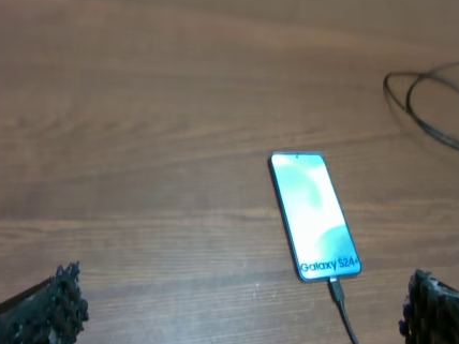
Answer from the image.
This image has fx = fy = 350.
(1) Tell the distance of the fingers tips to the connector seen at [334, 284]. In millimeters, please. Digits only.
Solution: 297
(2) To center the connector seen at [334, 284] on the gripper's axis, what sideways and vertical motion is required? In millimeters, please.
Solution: right by 92; down by 197
